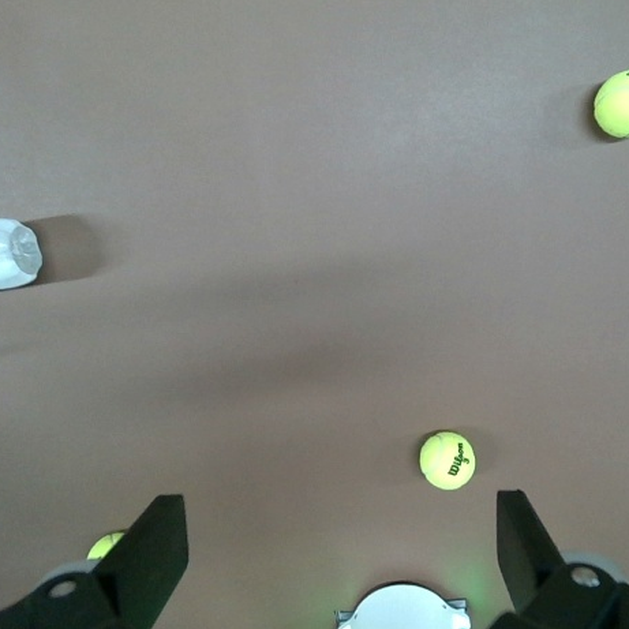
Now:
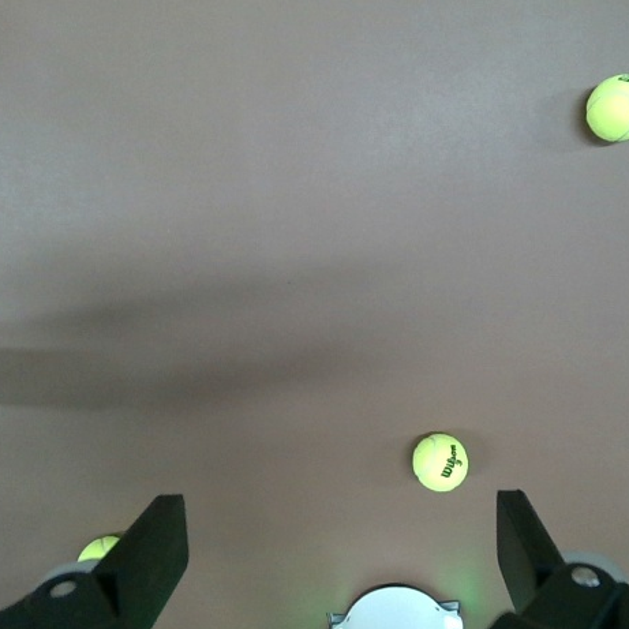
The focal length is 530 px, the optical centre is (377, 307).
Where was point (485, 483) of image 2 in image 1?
[491, 481]
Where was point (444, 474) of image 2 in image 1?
[451, 472]
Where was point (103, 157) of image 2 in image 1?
[110, 156]
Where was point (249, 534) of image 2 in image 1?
[256, 531]
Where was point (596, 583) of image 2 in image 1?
on the gripper
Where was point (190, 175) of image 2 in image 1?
[197, 174]
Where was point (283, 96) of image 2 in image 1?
[289, 94]
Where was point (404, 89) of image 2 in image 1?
[410, 86]
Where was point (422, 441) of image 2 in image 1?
[429, 439]
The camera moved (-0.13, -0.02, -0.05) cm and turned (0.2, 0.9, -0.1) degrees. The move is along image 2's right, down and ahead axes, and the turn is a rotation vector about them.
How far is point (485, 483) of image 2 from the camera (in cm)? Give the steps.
In image 1: (491, 481)
Lens distortion: small
With the camera's turn undone = (491, 481) rotated by (-0.2, -0.9, 0.1) degrees = (482, 483)
Shift in x = 482 - 485 = -3 px, too small to triangulate
Depth by eye ≈ 69.7 cm
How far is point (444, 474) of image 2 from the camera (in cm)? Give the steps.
In image 1: (451, 472)
Lens distortion: small
With the camera's turn undone = (451, 472) rotated by (-0.2, -0.9, 0.1) degrees = (442, 474)
Shift in x = 442 - 444 = -2 px, too small to triangulate
Depth by eye ≈ 62.9 cm
